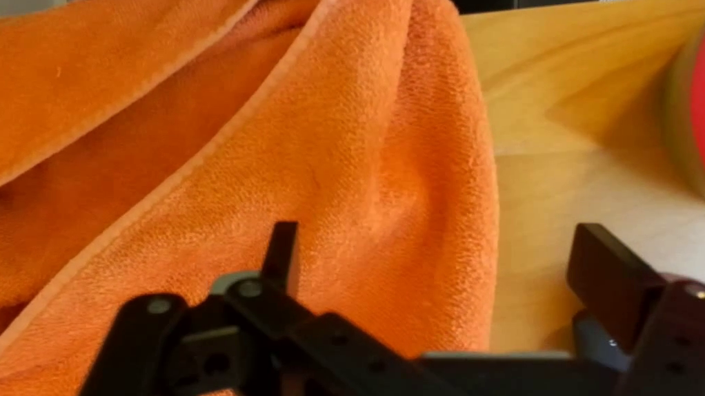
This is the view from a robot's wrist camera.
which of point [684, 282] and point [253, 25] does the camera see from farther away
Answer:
point [253, 25]
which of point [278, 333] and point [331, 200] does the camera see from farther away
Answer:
point [331, 200]
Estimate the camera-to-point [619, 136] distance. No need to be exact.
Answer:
22 cm
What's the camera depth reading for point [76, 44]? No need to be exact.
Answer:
24 cm
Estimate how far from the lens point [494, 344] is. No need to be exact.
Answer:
24 cm
